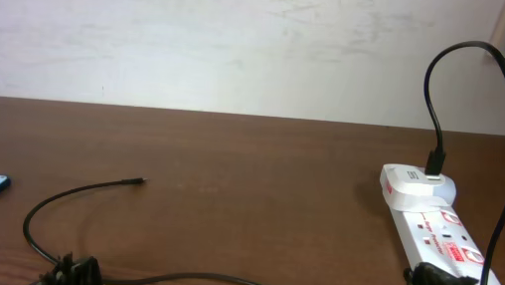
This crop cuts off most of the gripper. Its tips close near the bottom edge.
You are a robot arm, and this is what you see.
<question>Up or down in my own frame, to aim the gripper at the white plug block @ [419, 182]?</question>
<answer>Down.</answer>
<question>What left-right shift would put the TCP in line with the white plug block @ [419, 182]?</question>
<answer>Right: 169 mm.</answer>
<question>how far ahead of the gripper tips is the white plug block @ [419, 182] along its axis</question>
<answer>230 mm.</answer>
